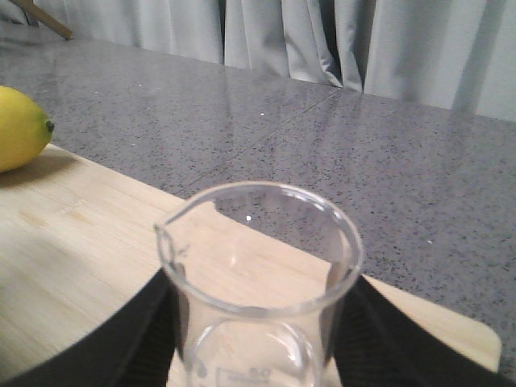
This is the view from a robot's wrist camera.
**For someone behind the camera facing the same way, is the wooden board at <77, 239> on their left-hand side?
(1) yes
(2) no**
1

**Which half of the photo, left or right, would you crop off to get rid of the pouring lip at <343, 285>?
(1) left
(2) right**
2

**If a hook dragged the wooden board at <77, 239> horizontally until it lined up with the picture's centre, would it move right or left?
(1) left
(2) right**
2

